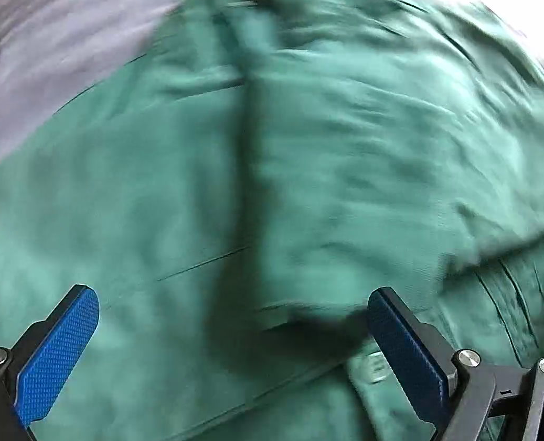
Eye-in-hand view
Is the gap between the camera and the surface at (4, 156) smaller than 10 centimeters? No.
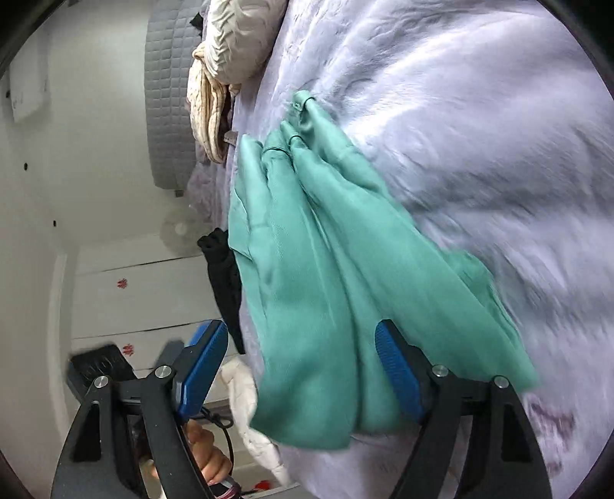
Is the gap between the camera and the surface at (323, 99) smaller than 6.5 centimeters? No.
